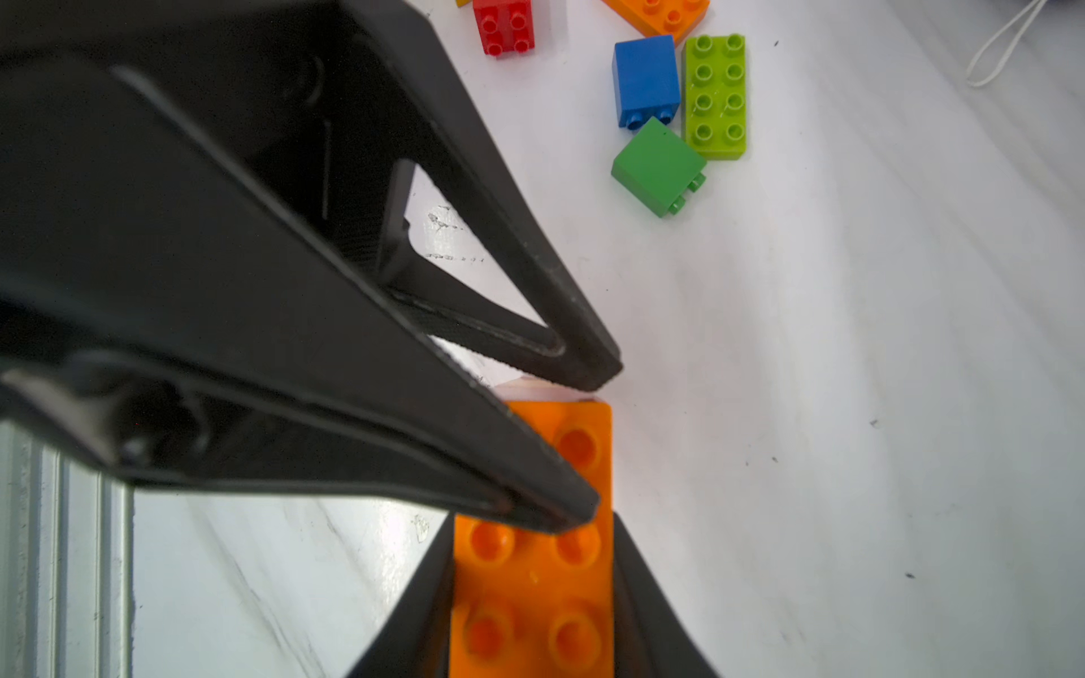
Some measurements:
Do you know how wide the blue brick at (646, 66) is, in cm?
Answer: About 3.3 centimeters
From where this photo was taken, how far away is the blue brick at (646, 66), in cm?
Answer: About 20.5 centimeters
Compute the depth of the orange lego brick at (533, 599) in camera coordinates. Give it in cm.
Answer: About 6.9 centimeters
